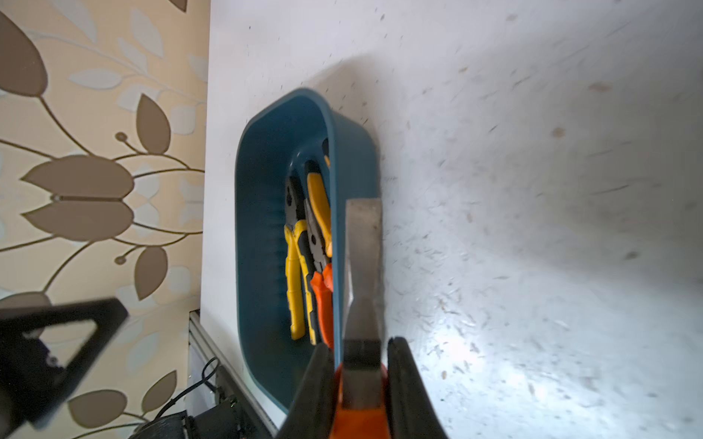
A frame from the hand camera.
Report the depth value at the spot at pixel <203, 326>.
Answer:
0.559 meters from the camera.
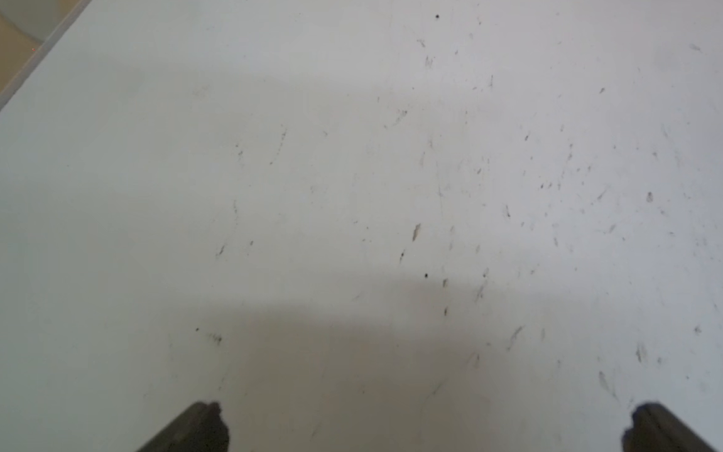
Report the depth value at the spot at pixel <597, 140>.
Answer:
0.191 meters from the camera.
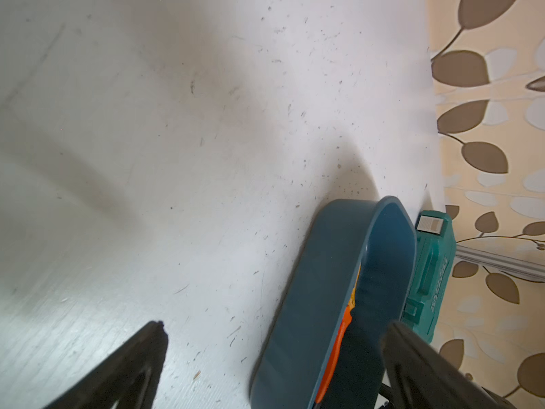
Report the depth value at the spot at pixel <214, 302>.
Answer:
0.173 meters from the camera.
